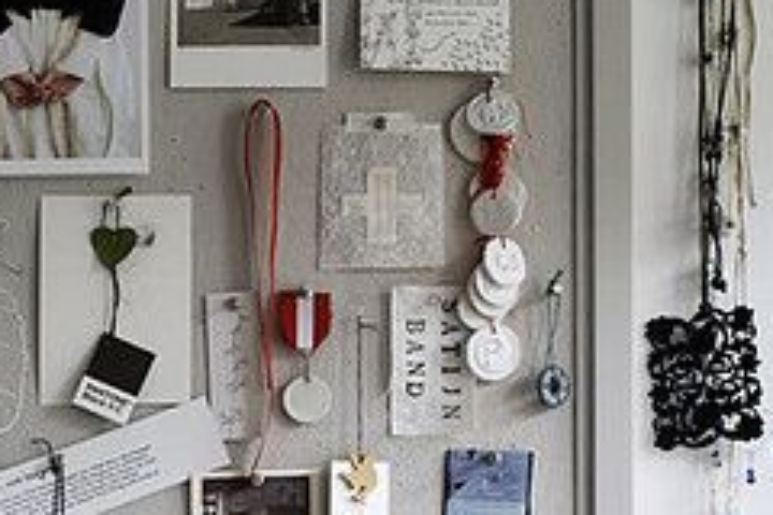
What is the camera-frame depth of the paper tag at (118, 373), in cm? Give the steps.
Opposite edges: (130, 341), (95, 418)
Actual span parallel to the image plane: about 6.8 cm
Span in the image = sqrt((130 - 95)^2 + (418 - 341)^2) = 85 px
Focal length: about 2630 px
Distance = focal length * actual span / span in the image = 2630 * 6.8 / 85 = 210.4 cm
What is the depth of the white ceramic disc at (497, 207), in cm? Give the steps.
Opposite edges: (489, 166), (489, 239)
Actual span parallel to the image plane: about 5.9 cm
Span in the image = 239 - 166 = 73 px
Distance = focal length * actual span / span in the image = 2630 * 5.9 / 73 = 212.6 cm
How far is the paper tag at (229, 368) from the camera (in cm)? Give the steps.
Opposite edges: (230, 292), (235, 446)
Actual span parallel to the image plane: about 12.4 cm
Span in the image = sqrt((235 - 230)^2 + (446 - 292)^2) = 154 px
Distance = focal length * actual span / span in the image = 2630 * 12.4 / 154 = 211.8 cm
